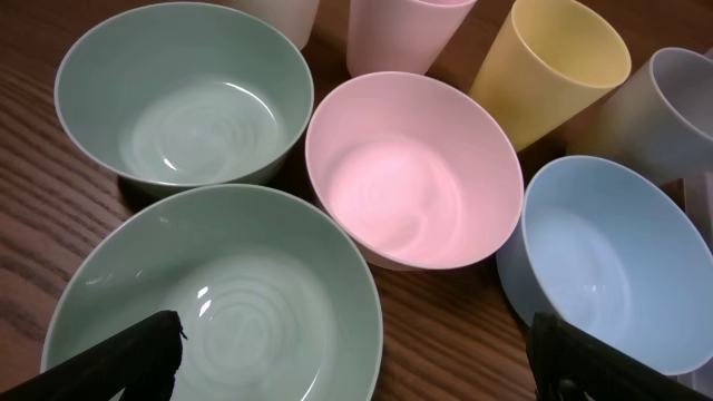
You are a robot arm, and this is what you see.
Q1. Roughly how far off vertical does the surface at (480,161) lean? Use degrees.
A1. About 13°

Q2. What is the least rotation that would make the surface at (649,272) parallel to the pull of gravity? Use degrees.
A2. About 12°

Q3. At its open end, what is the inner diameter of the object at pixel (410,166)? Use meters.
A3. About 0.113 m

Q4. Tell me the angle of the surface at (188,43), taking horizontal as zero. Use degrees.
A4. About 73°

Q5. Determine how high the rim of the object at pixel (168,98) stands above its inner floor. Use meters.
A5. About 0.045 m

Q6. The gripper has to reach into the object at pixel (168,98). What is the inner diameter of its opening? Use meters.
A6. About 0.115 m

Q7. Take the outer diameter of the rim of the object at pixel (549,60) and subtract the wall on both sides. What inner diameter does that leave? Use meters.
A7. About 0.066 m

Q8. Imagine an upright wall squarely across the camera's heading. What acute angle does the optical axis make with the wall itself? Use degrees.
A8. About 29°

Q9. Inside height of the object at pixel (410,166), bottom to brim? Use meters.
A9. About 0.046 m

